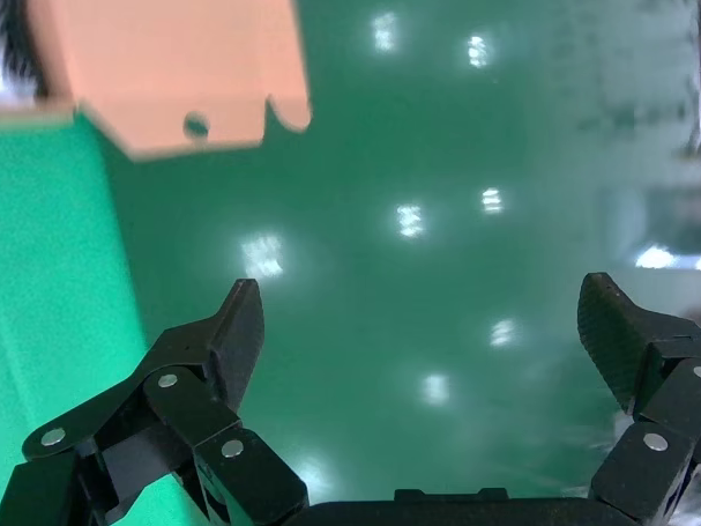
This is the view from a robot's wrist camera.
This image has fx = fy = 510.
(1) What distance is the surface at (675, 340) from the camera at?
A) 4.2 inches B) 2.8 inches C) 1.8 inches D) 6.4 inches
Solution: A
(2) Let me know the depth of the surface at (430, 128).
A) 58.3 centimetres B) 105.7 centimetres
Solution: A
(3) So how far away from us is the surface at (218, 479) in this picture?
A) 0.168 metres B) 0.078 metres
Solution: B
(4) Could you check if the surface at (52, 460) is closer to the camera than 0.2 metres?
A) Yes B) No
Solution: A
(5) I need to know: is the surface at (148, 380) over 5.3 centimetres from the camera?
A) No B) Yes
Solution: B
